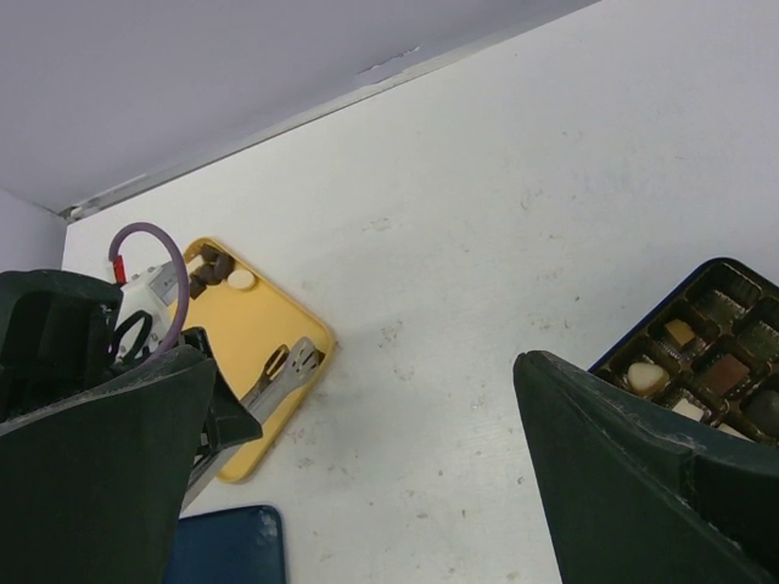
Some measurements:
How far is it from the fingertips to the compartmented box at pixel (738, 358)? ~16.6 in
